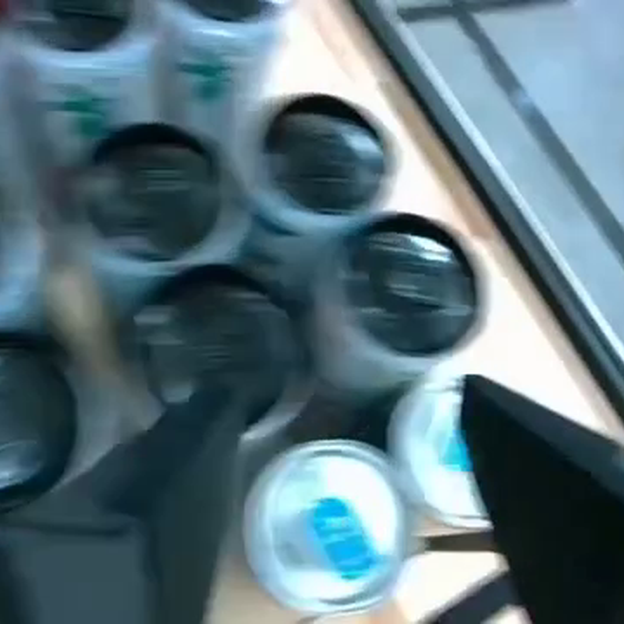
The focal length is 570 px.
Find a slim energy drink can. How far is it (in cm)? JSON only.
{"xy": [326, 519], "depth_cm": 17.4}
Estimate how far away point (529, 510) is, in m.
0.08
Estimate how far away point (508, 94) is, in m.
1.84
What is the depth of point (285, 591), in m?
0.16
